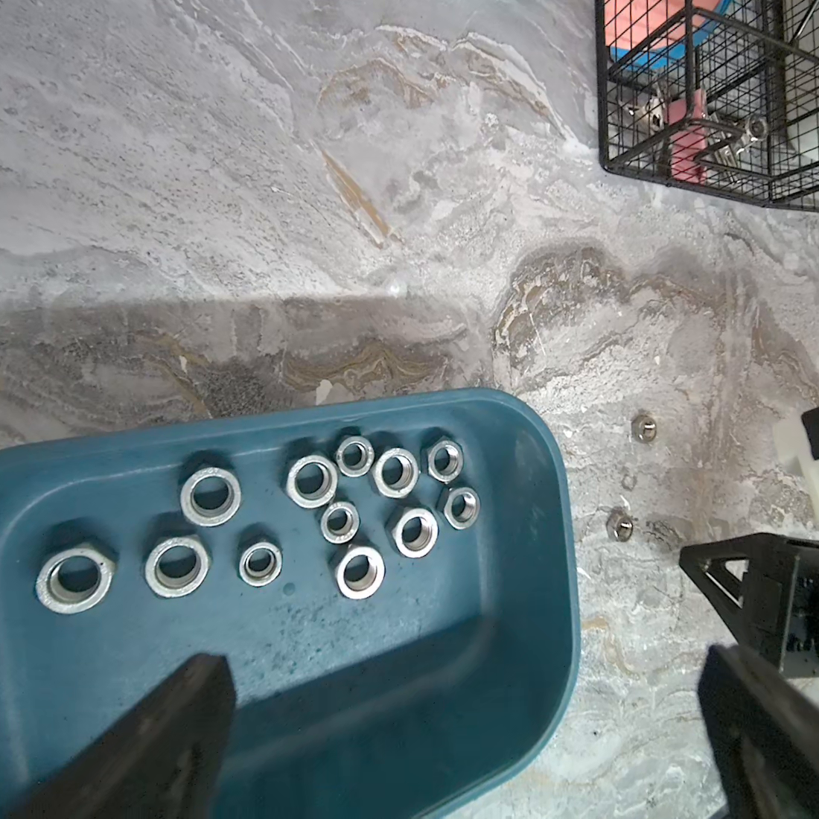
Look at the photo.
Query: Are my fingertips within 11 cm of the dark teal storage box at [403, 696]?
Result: No.
